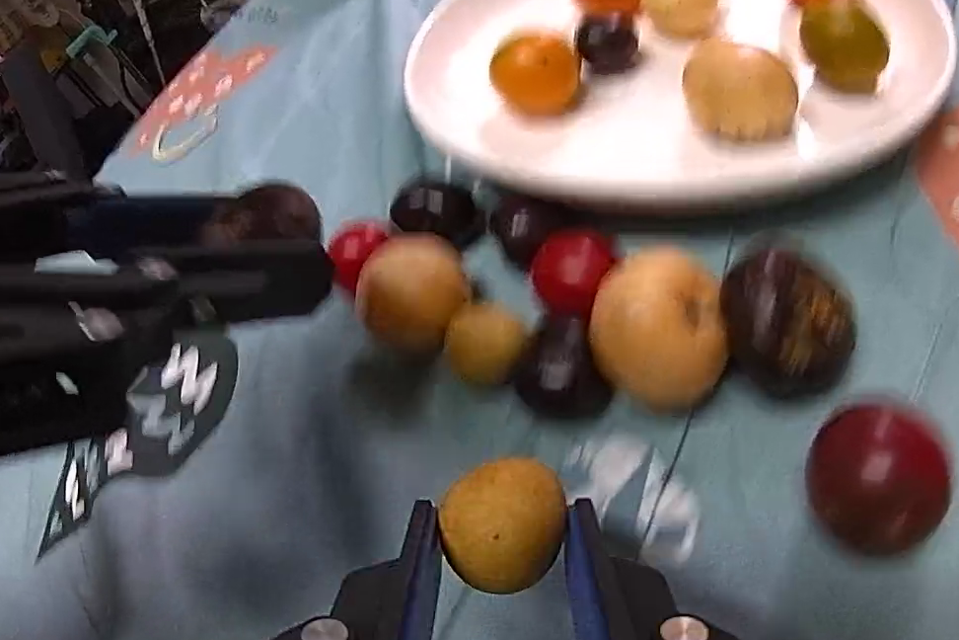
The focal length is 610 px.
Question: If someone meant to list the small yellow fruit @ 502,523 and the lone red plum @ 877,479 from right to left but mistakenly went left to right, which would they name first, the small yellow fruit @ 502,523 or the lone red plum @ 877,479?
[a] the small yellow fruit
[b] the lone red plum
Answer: [a]

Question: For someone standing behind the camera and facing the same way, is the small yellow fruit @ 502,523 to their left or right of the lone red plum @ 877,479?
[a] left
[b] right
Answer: [a]

